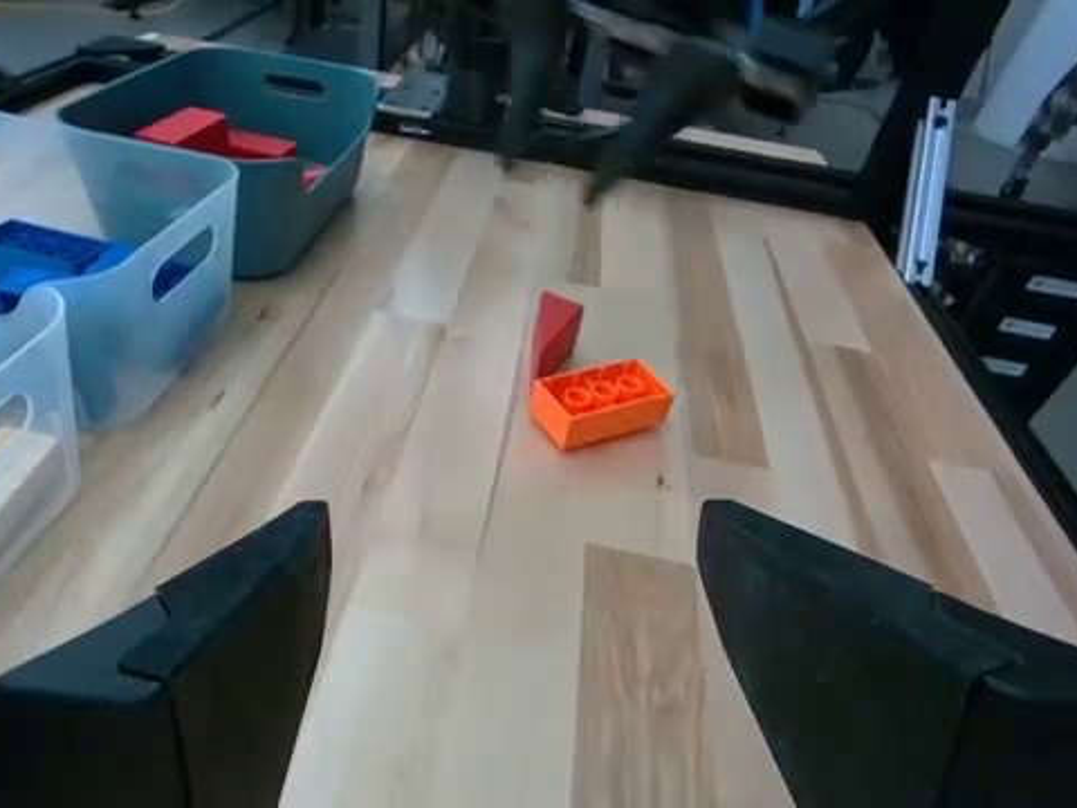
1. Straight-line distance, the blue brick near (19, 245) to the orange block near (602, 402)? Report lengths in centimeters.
That's roughly 32.1 cm.
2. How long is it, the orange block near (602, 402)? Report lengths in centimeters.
7.4 cm end to end.
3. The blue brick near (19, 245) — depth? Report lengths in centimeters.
It's 39.1 cm away.
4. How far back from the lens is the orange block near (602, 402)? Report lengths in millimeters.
355 mm, roughly.
